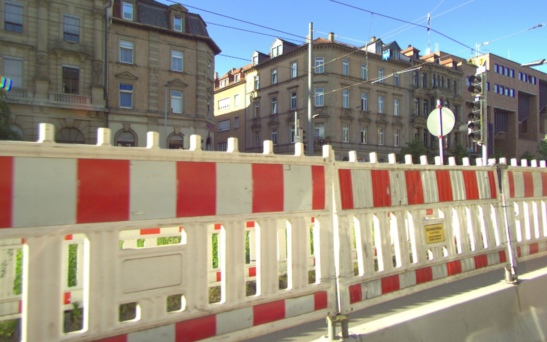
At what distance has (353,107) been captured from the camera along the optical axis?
130 ft

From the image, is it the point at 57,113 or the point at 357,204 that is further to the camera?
the point at 57,113

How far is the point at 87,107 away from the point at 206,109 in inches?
390

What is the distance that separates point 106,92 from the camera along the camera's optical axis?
2514 cm

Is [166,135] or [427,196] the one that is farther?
[166,135]

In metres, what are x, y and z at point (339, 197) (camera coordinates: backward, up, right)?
(-2.13, -0.16, 0.42)

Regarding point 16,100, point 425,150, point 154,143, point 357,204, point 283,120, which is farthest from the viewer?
point 425,150

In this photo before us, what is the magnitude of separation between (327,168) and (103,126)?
913 inches

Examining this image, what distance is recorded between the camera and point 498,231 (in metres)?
3.19

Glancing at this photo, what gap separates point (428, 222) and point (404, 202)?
4.03 meters

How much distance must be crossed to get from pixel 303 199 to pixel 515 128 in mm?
83874

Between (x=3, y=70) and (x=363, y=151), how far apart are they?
3491 centimetres

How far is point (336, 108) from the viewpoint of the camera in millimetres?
38181

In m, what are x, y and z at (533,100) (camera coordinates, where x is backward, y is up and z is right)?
(-65.75, 12.96, 49.55)

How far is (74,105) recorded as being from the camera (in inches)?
920

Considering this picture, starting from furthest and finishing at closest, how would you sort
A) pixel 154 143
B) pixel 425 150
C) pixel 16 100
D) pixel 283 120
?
pixel 425 150
pixel 283 120
pixel 154 143
pixel 16 100

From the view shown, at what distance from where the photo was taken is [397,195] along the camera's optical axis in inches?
101

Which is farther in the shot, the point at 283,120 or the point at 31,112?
the point at 283,120

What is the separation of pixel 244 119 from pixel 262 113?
4123 millimetres

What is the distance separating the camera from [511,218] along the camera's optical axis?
3418 mm

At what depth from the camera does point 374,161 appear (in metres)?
41.4

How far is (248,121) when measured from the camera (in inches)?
1814

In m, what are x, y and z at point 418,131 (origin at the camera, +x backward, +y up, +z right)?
(-46.21, 5.24, 19.72)
